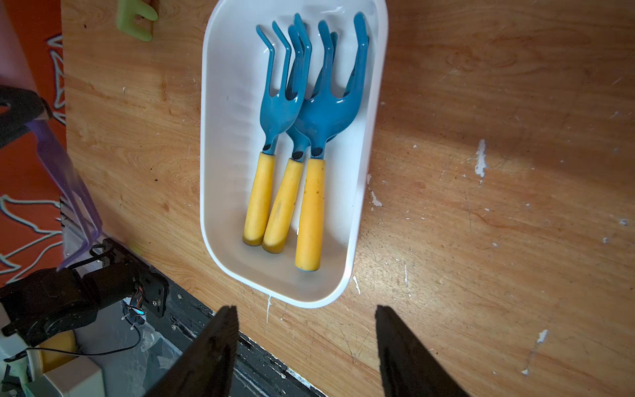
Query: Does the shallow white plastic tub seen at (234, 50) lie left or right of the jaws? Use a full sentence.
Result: With respect to the fingers, the shallow white plastic tub is located on the left.
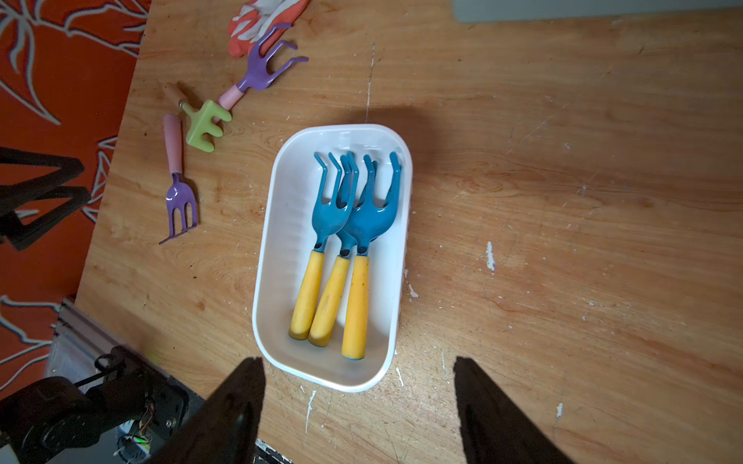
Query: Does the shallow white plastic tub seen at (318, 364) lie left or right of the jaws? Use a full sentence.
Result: With respect to the fingers, the shallow white plastic tub is located on the left.
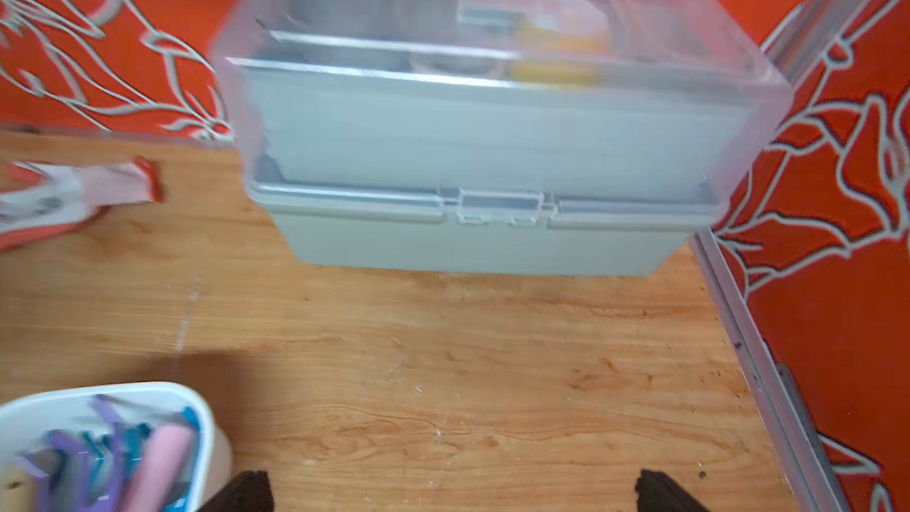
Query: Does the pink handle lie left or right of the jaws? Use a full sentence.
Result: With respect to the fingers, the pink handle is located on the left.
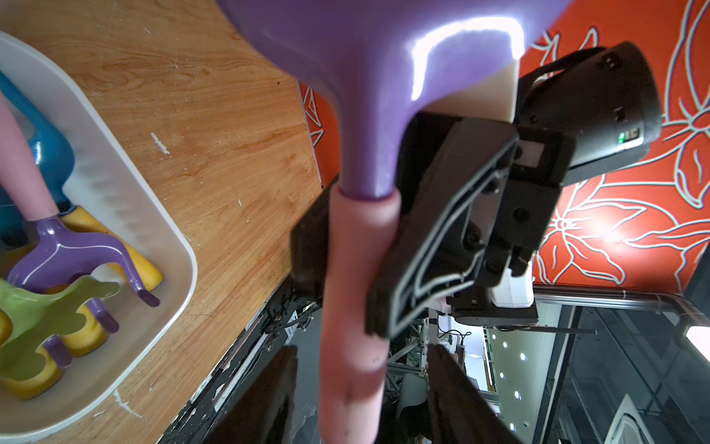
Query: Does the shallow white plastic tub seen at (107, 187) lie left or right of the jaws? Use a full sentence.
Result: With respect to the fingers, the shallow white plastic tub is located on the left.
